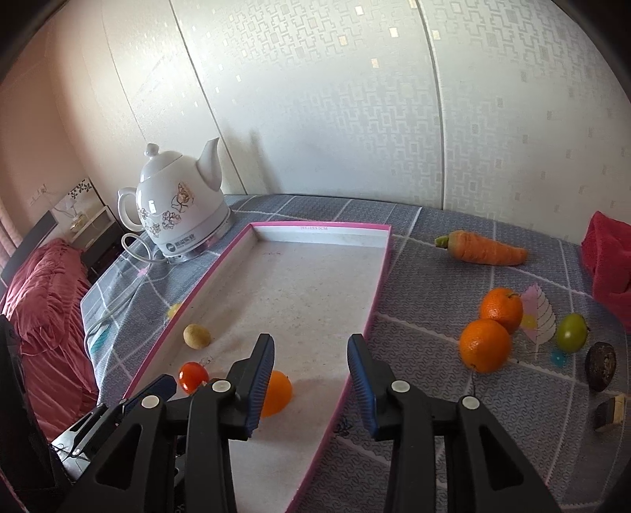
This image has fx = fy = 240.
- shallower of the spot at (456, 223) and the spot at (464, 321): The spot at (464, 321).
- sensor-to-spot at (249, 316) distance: 23.8 cm.
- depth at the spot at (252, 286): 26.9 cm.
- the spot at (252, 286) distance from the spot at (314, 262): 7.5 cm.
